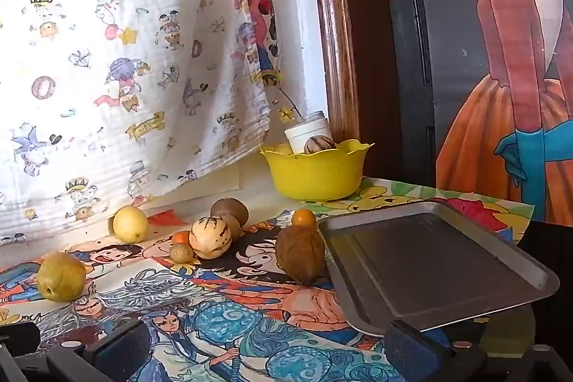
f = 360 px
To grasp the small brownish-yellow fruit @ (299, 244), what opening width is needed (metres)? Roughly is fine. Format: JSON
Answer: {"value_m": 0.05}
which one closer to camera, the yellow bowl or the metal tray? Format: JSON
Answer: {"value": "metal tray"}
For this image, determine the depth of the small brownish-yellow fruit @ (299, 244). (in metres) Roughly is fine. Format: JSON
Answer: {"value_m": 0.36}
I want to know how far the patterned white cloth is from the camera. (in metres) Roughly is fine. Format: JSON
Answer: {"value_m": 0.41}
